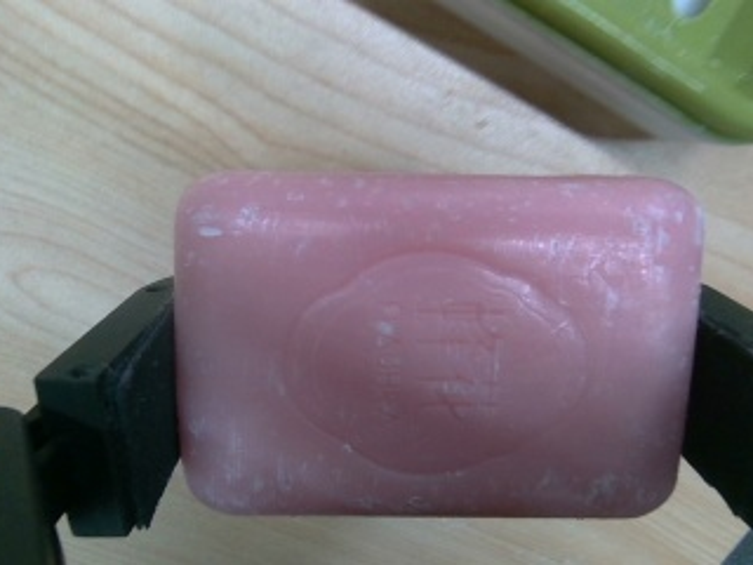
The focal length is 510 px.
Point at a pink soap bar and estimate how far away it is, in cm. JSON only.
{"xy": [436, 323], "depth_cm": 6.7}
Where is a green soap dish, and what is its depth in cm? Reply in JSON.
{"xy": [620, 43], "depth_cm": 9.9}
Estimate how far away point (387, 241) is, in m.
0.065
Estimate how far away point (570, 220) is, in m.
0.065
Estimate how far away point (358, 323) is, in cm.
6.7
